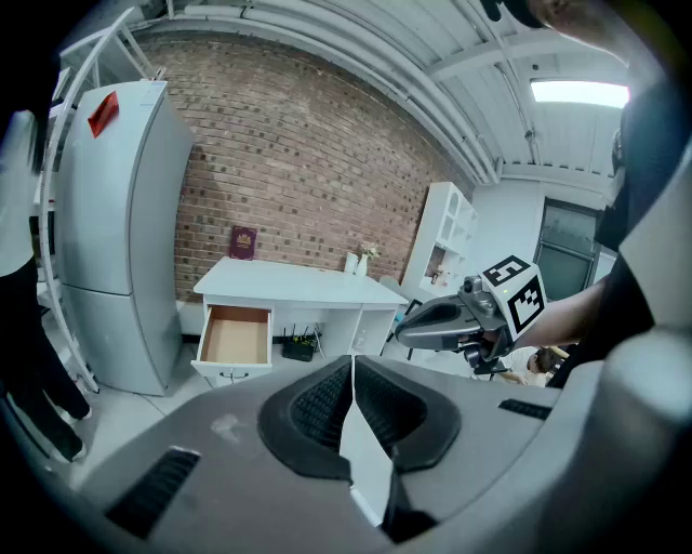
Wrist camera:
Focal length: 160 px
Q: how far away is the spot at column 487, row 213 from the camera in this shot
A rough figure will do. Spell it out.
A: Two hundred four centimetres
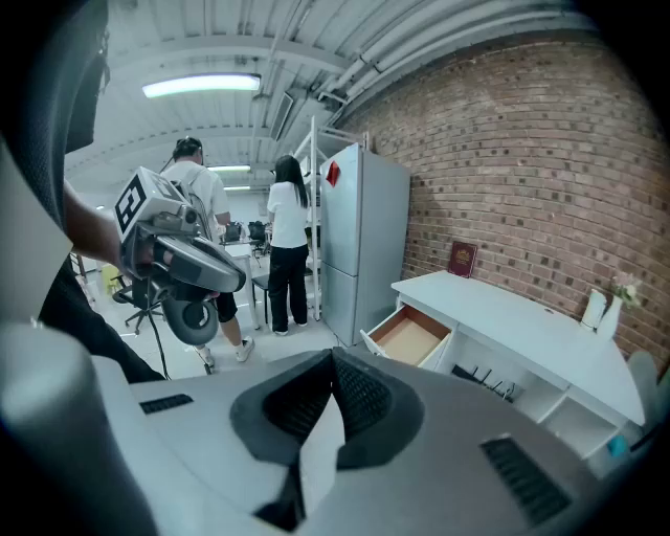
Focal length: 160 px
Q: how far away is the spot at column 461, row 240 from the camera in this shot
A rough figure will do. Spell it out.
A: Eighty-nine centimetres
